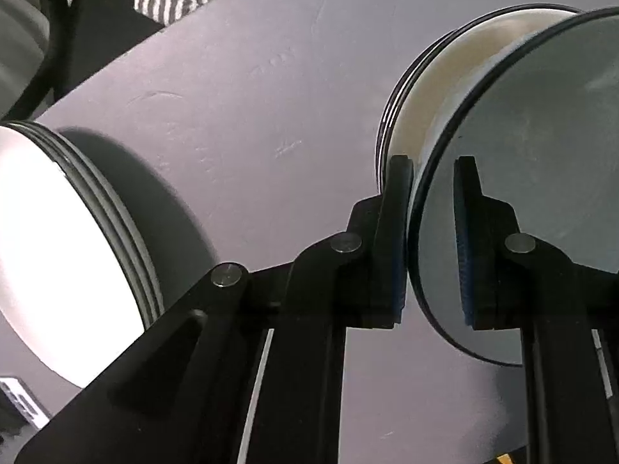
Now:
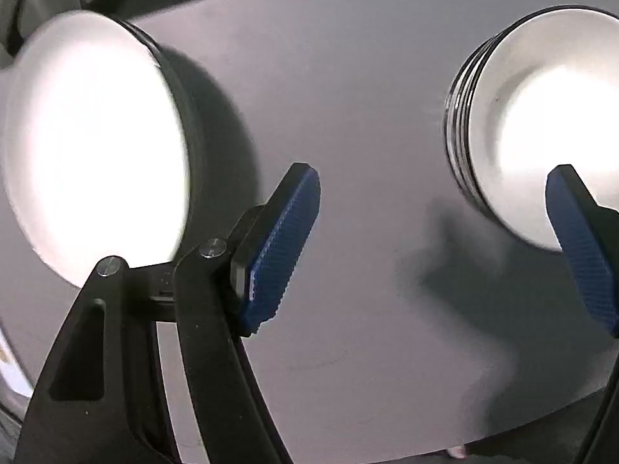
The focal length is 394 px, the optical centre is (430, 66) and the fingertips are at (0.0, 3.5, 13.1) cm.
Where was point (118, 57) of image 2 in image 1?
[33, 168]
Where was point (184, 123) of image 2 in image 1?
[106, 229]
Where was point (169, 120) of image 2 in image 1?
[93, 229]
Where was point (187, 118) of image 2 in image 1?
[110, 218]
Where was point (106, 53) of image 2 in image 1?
[23, 166]
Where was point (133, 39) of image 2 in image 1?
[38, 149]
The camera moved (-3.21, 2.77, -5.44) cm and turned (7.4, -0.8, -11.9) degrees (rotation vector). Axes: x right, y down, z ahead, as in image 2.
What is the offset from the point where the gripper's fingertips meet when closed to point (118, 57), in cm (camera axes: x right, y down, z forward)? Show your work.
In image 1: (33, 168)
Lens distortion: too large to triangulate
Estimated depth ≈ 17.7 cm
Right of the camera ≈ -18.3 cm
Down from the camera ≈ -0.5 cm
Offset = (right, down, depth) - fingertips = (-18.3, -0.5, 17.7) - (0.0, 3.5, 13.1) = (-18.3, -4.0, 4.6) cm
Between the fingers? no
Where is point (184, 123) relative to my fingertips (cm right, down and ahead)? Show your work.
In image 1: (106, 229)
Lens distortion: too large to triangulate
Estimated depth ≈ 16.8 cm
Right of the camera ≈ -12.3 cm
Down from the camera ≈ 2.8 cm
Offset = (right, down, depth) - fingertips = (-12.3, 2.8, 16.8) - (0.0, 3.5, 13.1) = (-12.3, -0.7, 3.7) cm
Between the fingers? no
